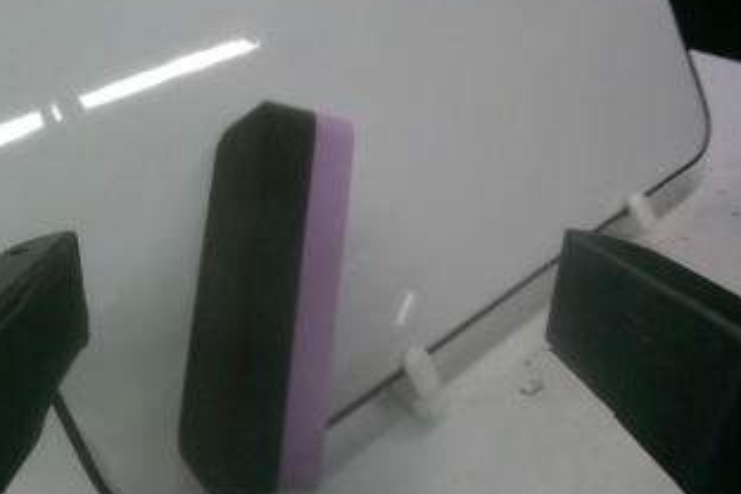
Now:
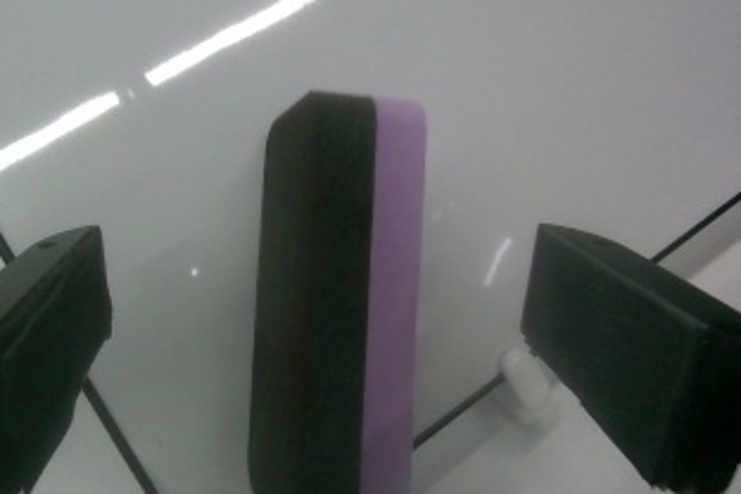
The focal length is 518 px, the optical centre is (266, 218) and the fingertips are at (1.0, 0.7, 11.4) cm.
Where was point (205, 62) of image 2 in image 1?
[162, 85]
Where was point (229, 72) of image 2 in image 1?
[184, 93]
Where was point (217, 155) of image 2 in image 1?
[168, 163]
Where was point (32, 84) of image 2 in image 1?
[13, 81]
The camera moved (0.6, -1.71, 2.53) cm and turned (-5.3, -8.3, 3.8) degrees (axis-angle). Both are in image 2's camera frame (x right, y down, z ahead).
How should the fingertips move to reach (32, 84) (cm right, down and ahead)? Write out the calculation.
Match in image 1: (13, 81)
Lens distortion: small
Without the rotation = (13, 81) rotated by (5.3, 8.3, -3.8) degrees = (85, 52)
Disparity in x = 85 - 32 = 53 px
Pixels from centre = 85 - 266 = -181 px
Depth = (focal length · move right - pixels from centre · move ahead) / disparity = (518 · 0.6 - (-181) · 2.53) / 53 = (310.8 - (-457.93)) / 53 = 768.73 / 53 = 14.5 cm
Right of the camera = (x - centre x) · depth / focal length = (32 - 266) · 14.5 / 518 = -6.6 cm
Down from the camera = (y - centre y) · depth / focal length = (84 - 218) · 14.5 / 518 = -3.8 cm
Offset = (right, down, depth) - fingertips = (-6.6, -3.8, 14.5) - (1.0, 0.7, 11.4) = (-7.6, -4.5, 3.1) cm
Would the fingertips close on that exact spot? no
